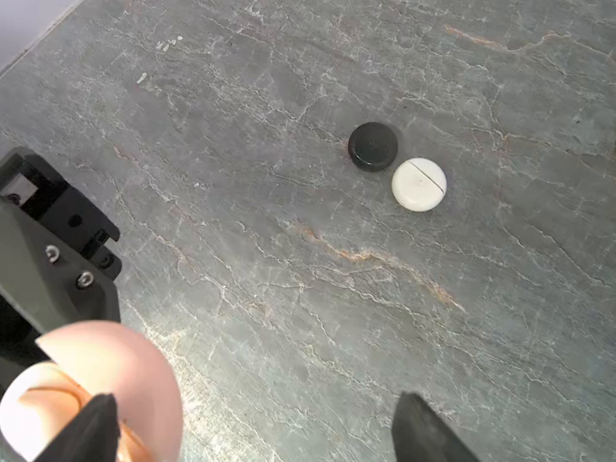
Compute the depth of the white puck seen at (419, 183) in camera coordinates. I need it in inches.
Around 15.3in.

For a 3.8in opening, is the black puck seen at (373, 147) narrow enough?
Yes.

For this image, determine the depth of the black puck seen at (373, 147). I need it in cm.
Around 41.0cm.

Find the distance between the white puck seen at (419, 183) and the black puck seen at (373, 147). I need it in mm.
Around 56mm.

